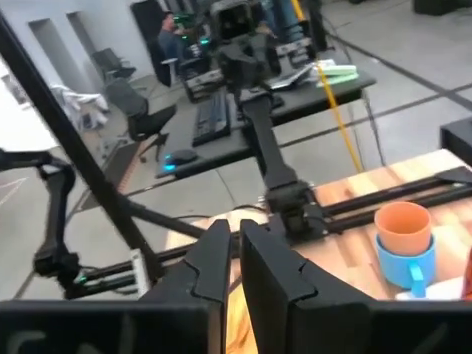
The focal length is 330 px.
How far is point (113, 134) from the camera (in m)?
4.516
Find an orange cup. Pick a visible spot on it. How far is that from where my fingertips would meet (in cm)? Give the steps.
Where the fingertips would meet: pixel (238, 231), depth ≈ 10.9 cm
Orange cup: pixel (402, 218), depth ≈ 53.9 cm
Ahead = object depth − fingertip depth = 53.9 − 10.9 = 43.0 cm
Right of the fingertips ≈ 31.7 cm
Down from the fingertips ≈ 5.2 cm
Straight-line distance = √(ahead² + right² + down²) = √(43.0² + 31.7² + 5.2²) = 53.7 cm
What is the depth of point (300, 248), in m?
0.719
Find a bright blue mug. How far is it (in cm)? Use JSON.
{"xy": [408, 270], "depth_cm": 51.5}
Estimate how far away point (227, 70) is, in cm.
43.3
